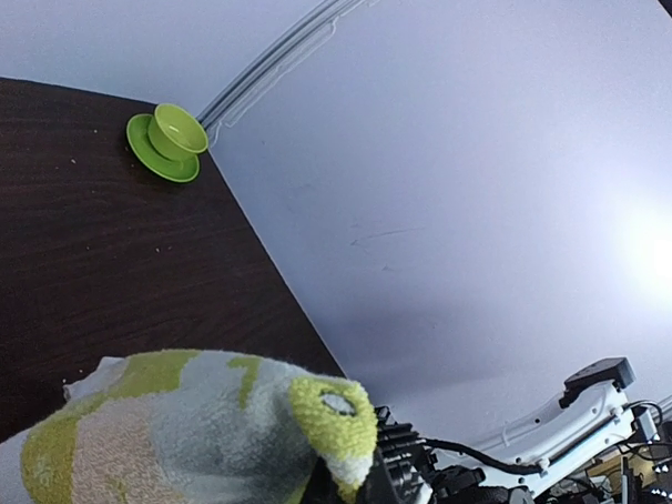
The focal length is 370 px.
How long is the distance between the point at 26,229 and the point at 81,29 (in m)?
0.300

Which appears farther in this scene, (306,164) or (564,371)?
(306,164)

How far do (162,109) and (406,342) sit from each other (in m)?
0.605

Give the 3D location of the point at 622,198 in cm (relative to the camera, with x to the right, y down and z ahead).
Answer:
(48.4, -9.7, 50.0)

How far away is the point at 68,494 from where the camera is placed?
0.247ft

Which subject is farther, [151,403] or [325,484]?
[151,403]

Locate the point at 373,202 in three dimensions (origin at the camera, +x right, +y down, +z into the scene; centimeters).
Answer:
(6.8, -9.0, 67.6)

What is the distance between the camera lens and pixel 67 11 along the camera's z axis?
0.339 meters

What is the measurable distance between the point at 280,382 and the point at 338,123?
0.649 metres

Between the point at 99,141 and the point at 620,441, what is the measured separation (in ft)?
2.439

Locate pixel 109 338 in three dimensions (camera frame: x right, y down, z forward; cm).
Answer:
(-24.0, 8.8, 33.7)

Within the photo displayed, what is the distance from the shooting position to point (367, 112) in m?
0.659

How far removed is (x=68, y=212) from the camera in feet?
1.202

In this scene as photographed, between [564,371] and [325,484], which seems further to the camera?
[564,371]

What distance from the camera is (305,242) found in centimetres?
73.6

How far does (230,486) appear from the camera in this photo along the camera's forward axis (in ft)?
0.281

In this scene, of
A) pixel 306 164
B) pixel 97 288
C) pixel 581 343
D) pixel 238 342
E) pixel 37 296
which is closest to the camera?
pixel 37 296

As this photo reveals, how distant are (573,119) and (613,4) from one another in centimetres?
26.0

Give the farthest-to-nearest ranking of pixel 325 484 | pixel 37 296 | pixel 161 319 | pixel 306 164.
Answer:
pixel 306 164
pixel 161 319
pixel 37 296
pixel 325 484

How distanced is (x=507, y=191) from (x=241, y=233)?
46.9 centimetres

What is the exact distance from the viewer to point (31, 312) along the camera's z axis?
0.896 ft

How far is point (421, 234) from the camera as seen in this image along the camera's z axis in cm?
64.8

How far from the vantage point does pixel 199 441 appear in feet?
0.288
